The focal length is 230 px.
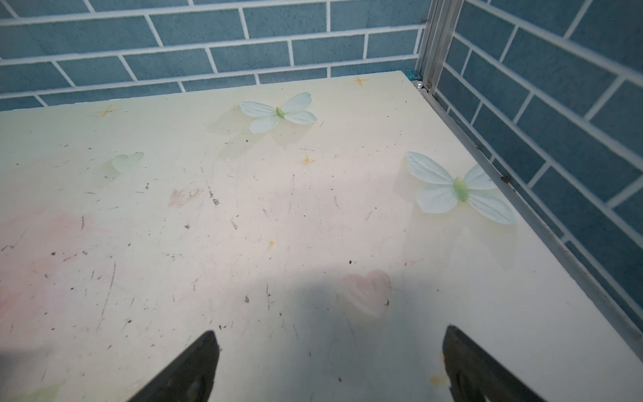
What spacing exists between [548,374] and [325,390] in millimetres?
137

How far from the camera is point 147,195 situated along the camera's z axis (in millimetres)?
230

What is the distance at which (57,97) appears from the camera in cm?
36.5

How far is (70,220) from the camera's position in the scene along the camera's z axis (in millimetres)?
213

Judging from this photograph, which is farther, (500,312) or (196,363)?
(500,312)

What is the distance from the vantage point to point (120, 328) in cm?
15.7

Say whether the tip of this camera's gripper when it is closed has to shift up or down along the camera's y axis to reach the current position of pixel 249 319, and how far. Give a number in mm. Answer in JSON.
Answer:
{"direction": "down", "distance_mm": 21}

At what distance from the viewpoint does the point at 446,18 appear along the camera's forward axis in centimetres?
36.3

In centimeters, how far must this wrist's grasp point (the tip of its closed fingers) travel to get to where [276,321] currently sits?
7.6

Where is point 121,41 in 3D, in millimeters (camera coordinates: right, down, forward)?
(-299, -229, 329)

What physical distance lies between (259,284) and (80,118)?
0.374m

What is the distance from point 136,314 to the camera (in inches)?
6.37

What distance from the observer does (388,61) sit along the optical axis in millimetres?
408

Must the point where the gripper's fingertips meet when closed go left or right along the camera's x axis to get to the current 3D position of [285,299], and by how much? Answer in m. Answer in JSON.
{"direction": "left", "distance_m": 0.030}

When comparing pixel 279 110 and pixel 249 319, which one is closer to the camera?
pixel 249 319

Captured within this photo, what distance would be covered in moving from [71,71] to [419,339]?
0.563m

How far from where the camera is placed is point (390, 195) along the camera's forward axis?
225 millimetres

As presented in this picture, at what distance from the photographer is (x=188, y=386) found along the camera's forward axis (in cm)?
7.4

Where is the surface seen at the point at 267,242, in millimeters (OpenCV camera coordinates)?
(-52, 26, 196)

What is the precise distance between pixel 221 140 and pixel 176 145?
0.177 ft

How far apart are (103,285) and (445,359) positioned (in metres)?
0.236

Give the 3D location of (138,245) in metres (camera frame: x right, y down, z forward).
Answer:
(-0.163, 0.028, 0.195)

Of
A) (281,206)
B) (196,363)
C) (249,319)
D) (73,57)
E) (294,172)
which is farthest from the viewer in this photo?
(73,57)

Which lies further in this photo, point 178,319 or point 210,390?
point 178,319

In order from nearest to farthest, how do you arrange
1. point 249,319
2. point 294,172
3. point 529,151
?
point 249,319
point 294,172
point 529,151

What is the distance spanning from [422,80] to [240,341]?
458 mm

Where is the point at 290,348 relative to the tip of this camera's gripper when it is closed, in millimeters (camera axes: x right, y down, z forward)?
(-23, 34, 54)
